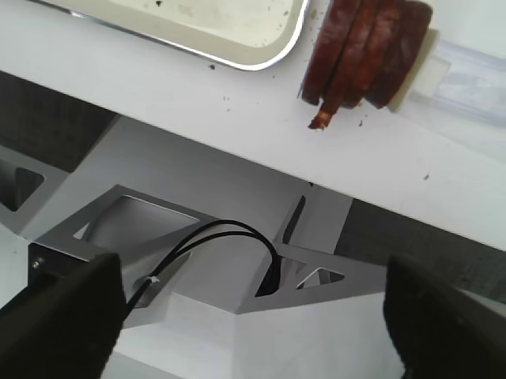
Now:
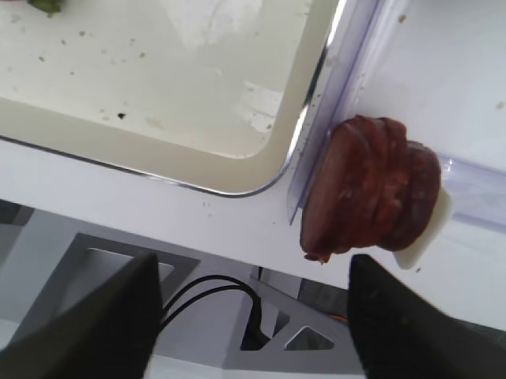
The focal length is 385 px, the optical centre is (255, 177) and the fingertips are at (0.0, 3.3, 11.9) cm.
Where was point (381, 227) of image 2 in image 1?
[373, 59]
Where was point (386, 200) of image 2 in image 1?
[377, 30]
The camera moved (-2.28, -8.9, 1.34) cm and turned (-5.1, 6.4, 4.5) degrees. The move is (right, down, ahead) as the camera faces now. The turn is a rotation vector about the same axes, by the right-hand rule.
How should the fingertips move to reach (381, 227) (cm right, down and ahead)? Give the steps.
Match in image 1: (373, 59)
Lens distortion: small
Corrected for the turn = (373, 59) rotated by (5.1, -6.4, -4.5) degrees = (319, 17)
Shift in y = 17 - 227 = -210 px
Pixels from centre = 17 - 177 = -160 px
Depth = (focal length * move down - pixels from centre * move ahead) / shift = (385 * (-8.9) - (-160) * 1.34) / (-210) = (-3426.5 - (-214.4)) / (-210) = -3212.1 / (-210) = 15.3 cm
Right of the camera = (x - centre x) * depth / focal length = (381 - 255) * 15.3 / 385 = 5.0 cm
Down from the camera = (y - centre y) * depth / focal length = (227 - 177) * 15.3 / 385 = 2.0 cm
From the fingertips = (right, down, depth) - fingertips = (5.0, 2.0, 15.3) - (0.0, 3.3, 11.9) = (5.0, -1.3, 3.4) cm
Would the fingertips close on that exact spot? no
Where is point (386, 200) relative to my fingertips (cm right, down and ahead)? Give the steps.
Match in image 1: (377, 30)
Lens distortion: small
Corrected for the turn = (377, 30) rotated by (5.1, -6.4, -4.5) degrees = (322, -14)
Shift in y = -14 - 200 = -214 px
Pixels from centre = -14 - 177 = -191 px
Depth = (focal length * move down - pixels from centre * move ahead) / shift = (385 * (-8.9) - (-191) * 1.34) / (-214) = (-3426.5 - (-255.94)) / (-214) = -3170.56 / (-214) = 14.8 cm
Right of the camera = (x - centre x) * depth / focal length = (386 - 255) * 14.8 / 385 = 5.0 cm
Down from the camera = (y - centre y) * depth / focal length = (200 - 177) * 14.8 / 385 = 0.9 cm
From the fingertips = (right, down, depth) - fingertips = (5.0, 0.9, 14.8) - (0.0, 3.3, 11.9) = (5.0, -2.4, 2.9) cm
Would the fingertips close on that exact spot? no
